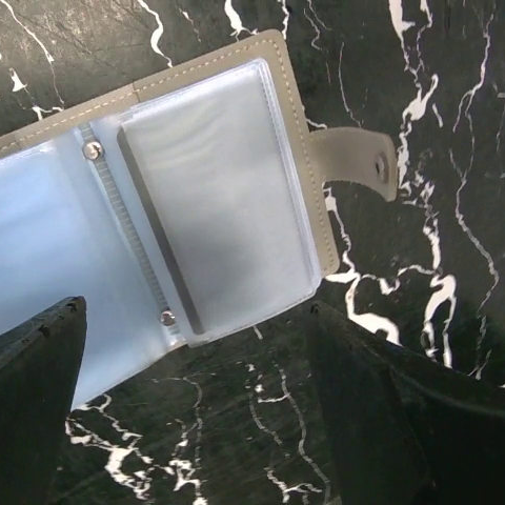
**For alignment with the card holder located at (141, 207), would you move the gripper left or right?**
Left.

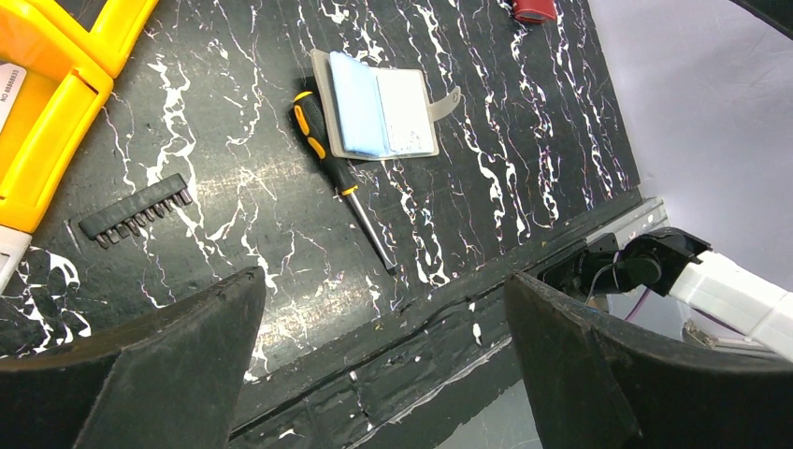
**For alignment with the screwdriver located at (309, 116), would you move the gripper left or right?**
Left.

